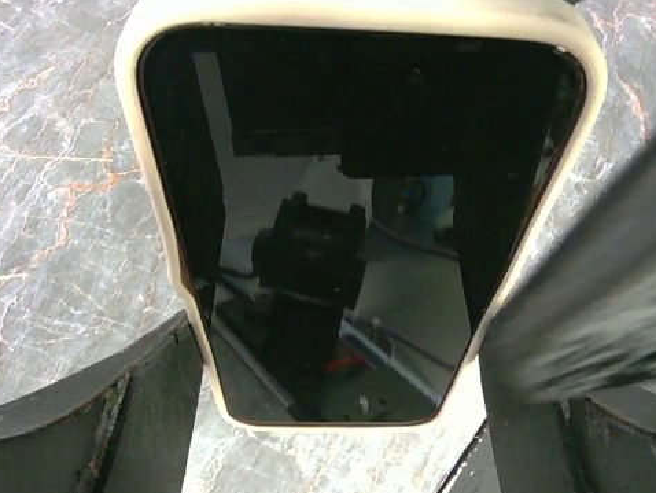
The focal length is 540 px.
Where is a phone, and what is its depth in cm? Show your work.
Pixel: (360, 143)
Opposite edges: (150, 194), (546, 214)
Span in the image = sqrt((546 - 150)^2 + (214 - 194)^2) = 397 px
Real span ≈ 7.5 cm
Distance = focal length * real span / span in the image = 540 * 7.5 / 397 = 10.2 cm
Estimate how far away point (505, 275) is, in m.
0.12
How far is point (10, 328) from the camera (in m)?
0.32
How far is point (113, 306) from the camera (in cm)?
33.4
